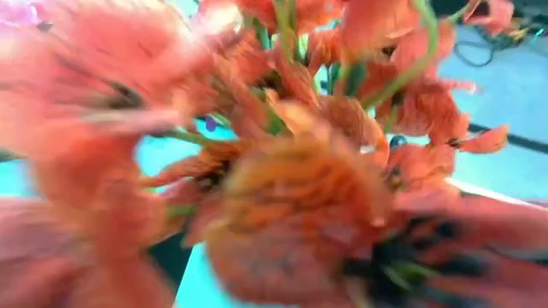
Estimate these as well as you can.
In this photo, of the spot at pixel <516, 103> and the spot at pixel <488, 42>, the one closer to the camera is the spot at pixel <516, 103>.
In this photo, of the spot at pixel <499, 179> and the spot at pixel <509, 97>, the one closer to the camera is the spot at pixel <499, 179>.
The depth of the spot at pixel <529, 76> is 1.85 m.
The spot at pixel <487, 89> has a depth from the camera of 1.79 m.
Relative to the camera, the spot at pixel <532, 58> sits at a depth of 1.96 m.
Measured point to point, the spot at pixel <516, 103> and the spot at pixel <499, 179> are 0.64 m apart.
